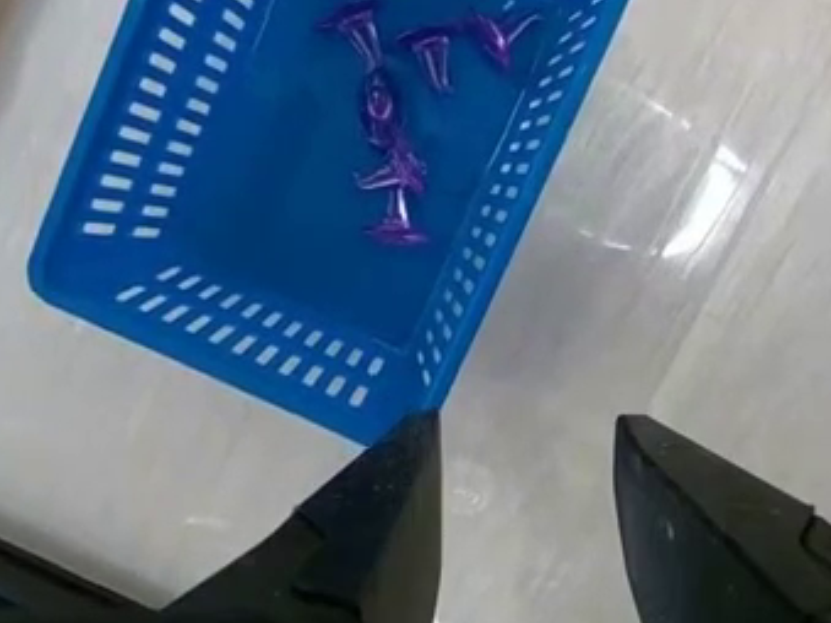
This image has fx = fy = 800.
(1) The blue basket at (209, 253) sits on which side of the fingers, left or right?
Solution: left
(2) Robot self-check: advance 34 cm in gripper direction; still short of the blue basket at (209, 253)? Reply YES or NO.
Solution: NO
